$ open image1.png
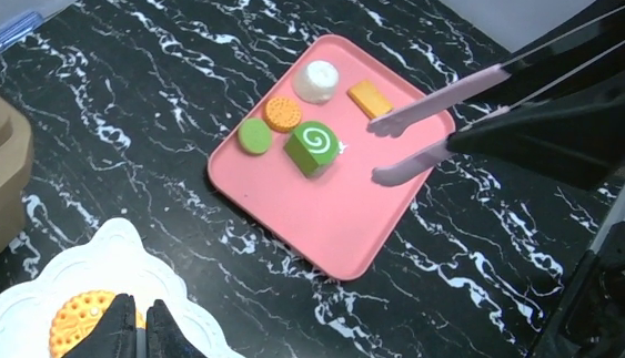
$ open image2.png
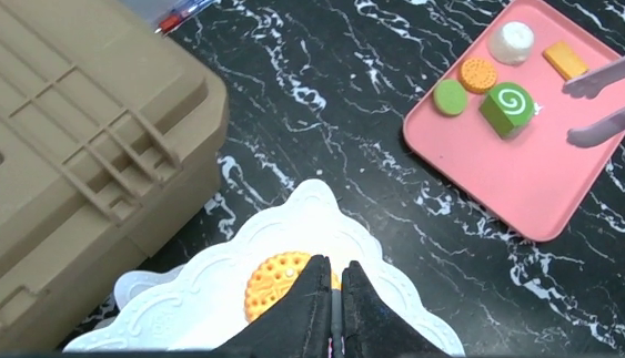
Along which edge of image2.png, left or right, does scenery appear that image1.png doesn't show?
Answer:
left
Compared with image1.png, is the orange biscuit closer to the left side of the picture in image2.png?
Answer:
no
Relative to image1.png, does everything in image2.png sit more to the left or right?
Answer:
right
